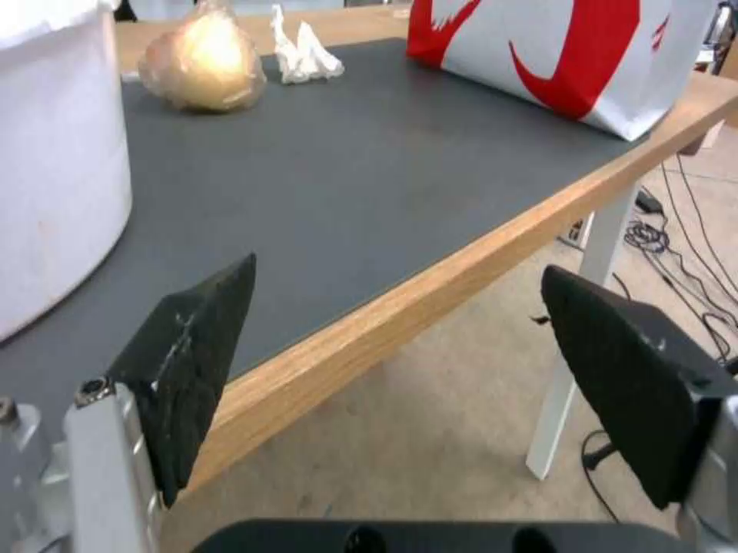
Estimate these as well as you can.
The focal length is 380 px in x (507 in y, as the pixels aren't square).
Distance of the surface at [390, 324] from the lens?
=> 18.8 cm
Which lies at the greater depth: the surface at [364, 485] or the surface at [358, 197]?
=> the surface at [364, 485]
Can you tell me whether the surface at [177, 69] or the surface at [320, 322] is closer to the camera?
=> the surface at [320, 322]
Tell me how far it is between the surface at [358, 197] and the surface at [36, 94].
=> 16.7 cm
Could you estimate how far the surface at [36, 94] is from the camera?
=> 13.6 cm
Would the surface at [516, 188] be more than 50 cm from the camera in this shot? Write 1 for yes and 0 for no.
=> 0
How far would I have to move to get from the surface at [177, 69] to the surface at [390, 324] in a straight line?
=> 25.7 cm
